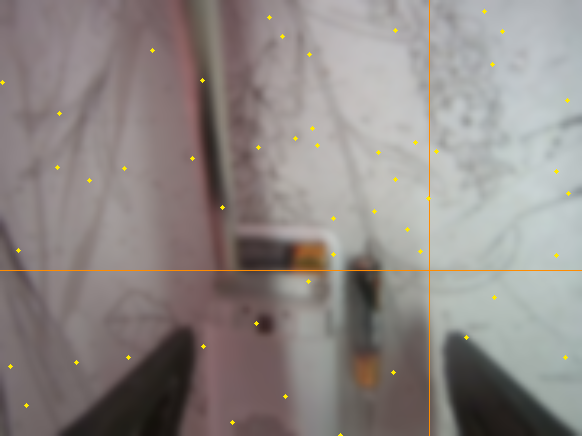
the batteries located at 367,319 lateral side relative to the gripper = right
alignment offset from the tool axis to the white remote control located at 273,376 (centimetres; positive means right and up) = (-1.5, -2.1)
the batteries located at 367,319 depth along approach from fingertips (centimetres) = 1.1
